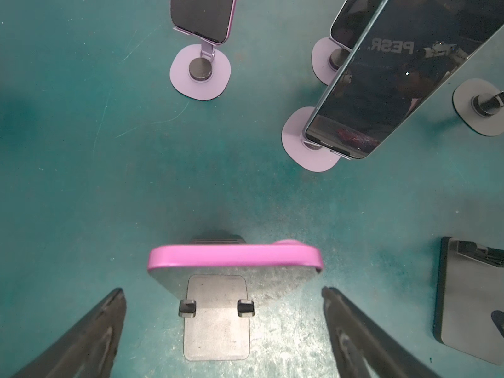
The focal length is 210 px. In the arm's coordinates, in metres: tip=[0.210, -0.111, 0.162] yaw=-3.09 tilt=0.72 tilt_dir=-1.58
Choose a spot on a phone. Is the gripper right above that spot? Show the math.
Phone: pixel (235, 258)
Spot straight below the gripper: (216, 264)
Error right in the picture ≈ 0.003 m
Error up in the picture ≈ 0.019 m
Picture right, in the arm's axes = (cos(yaw), sin(yaw)) = (cos(-3.09), sin(-3.09)) = (-0.999, -0.052)
Picture up, in the arm's axes = (-sin(yaw), cos(yaw)) = (0.052, -0.999)
Move = error right * picture right + error up * picture up = 0.003 * (-0.999, -0.052) + 0.019 * (0.052, -0.999) = (-0.002, -0.019) m
New position = tip + move = (0.210, -0.111) + (-0.002, -0.019) = (0.208, -0.130) m
Length of the move = sqrt((-0.002)^2 + (-0.019)^2) = 0.019 m
Lined up (within 0.02 m)? 0.019 < 0.02, so yes
